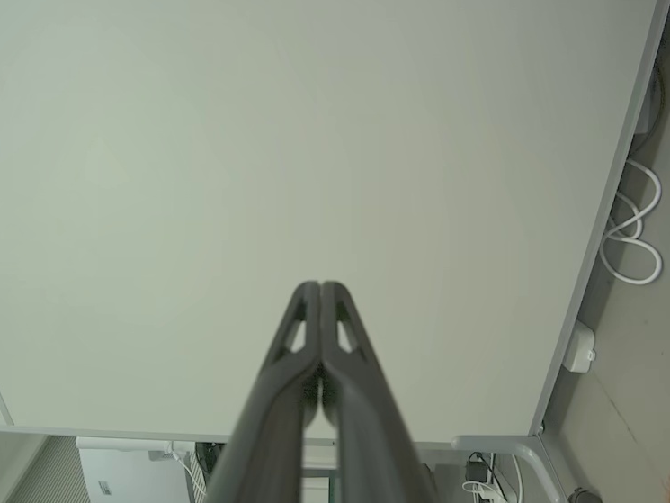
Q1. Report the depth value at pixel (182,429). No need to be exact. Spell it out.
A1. ninety-five centimetres

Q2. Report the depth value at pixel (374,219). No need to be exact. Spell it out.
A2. seventy-four centimetres

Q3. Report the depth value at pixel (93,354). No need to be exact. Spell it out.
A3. eighty-five centimetres

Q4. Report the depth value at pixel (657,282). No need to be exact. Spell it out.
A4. sixty-nine centimetres

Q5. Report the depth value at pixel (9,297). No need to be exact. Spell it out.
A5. seventy-nine centimetres

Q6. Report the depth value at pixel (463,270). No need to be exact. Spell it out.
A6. seventy-eight centimetres

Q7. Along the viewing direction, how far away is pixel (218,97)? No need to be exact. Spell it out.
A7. sixty-five centimetres

